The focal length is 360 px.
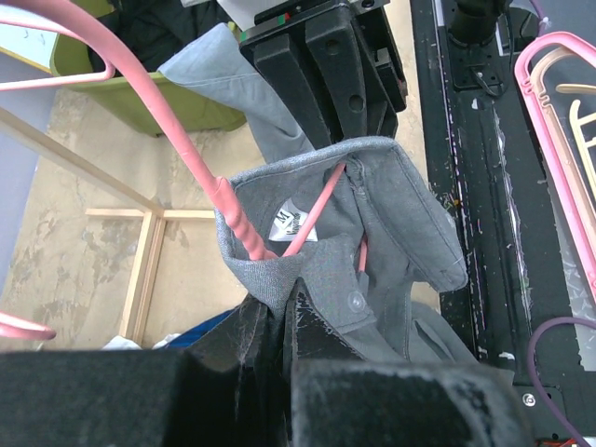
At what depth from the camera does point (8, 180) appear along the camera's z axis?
63.3cm

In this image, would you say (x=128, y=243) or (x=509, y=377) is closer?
(x=509, y=377)

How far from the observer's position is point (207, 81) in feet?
1.479

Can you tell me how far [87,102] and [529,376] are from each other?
0.855m

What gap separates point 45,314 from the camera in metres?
0.578

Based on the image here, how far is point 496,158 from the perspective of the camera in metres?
0.502

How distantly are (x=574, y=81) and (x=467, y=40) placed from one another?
16.0 centimetres

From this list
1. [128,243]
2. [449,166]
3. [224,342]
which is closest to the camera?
[224,342]

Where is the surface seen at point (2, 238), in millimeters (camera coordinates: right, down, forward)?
(-519, 21, 619)

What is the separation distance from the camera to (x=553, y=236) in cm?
45.4

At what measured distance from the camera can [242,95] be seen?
465mm

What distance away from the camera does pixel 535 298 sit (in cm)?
43.8

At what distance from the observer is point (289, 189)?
0.154 m

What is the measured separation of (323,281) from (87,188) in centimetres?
61.9

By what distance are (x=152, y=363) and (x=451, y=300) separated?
1.613 ft

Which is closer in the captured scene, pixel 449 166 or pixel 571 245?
pixel 571 245

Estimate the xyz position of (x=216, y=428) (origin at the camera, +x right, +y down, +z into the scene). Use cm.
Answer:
(-1.2, 2.9, 5.1)

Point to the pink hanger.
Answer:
(186, 140)
